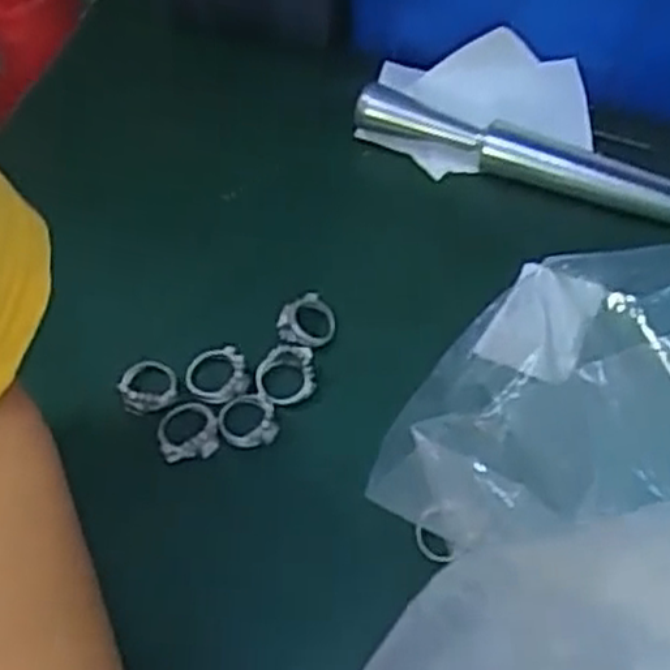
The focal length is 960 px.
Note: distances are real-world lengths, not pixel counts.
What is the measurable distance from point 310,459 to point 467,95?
198 mm

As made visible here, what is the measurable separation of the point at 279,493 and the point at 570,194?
19.3 cm

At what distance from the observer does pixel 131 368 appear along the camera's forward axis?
0.377 m

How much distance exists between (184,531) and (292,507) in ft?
0.125

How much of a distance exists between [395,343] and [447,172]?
0.093 meters

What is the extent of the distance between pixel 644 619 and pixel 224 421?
18.3 centimetres

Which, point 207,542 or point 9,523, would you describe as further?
point 207,542

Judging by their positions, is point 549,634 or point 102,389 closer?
point 549,634

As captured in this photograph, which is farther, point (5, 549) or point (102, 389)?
point (102, 389)

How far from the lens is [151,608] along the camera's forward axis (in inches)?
12.84

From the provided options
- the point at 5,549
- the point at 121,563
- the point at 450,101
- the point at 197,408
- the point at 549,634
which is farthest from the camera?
the point at 450,101

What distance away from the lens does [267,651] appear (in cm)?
31.6

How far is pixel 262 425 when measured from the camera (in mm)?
364

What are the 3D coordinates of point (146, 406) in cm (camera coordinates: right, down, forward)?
(-7.1, 2.7, 37.3)

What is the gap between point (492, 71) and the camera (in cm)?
45.1

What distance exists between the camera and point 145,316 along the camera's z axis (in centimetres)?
39.4

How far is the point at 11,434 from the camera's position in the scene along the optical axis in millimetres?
299

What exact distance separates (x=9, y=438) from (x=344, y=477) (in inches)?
4.54

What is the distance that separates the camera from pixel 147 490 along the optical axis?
14.02 inches

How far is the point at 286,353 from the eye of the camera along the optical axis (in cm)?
38.1

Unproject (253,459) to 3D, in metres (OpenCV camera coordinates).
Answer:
(-0.030, 0.046, 0.366)

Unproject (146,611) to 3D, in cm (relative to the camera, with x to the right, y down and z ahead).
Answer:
(-6.1, 9.0, 32.5)

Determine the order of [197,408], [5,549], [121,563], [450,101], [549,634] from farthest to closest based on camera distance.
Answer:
[450,101]
[197,408]
[121,563]
[5,549]
[549,634]
